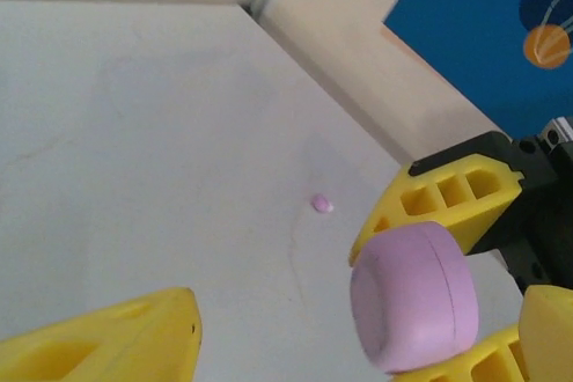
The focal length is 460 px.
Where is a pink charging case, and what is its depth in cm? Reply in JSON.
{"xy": [412, 291], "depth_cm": 12.2}
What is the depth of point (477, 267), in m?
0.630
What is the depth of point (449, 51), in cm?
71.7
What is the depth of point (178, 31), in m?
0.660
